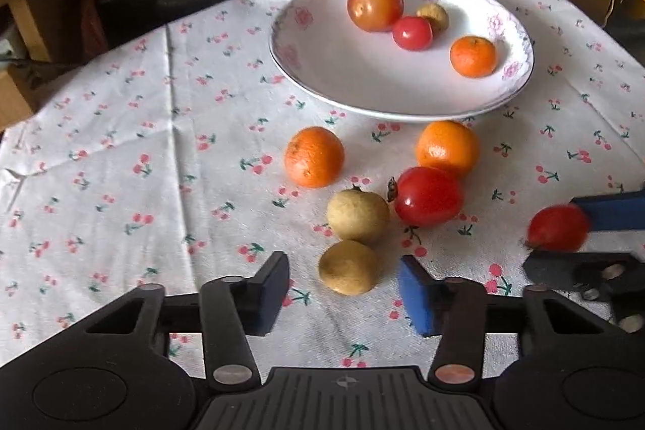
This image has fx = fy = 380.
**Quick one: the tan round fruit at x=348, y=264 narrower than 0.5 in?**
No.

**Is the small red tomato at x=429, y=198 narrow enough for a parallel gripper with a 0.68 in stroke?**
No.

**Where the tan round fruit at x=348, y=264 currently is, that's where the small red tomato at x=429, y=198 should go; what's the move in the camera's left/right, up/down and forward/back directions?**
Left by 1.5 in / down by 1.1 in / back by 0.6 in.

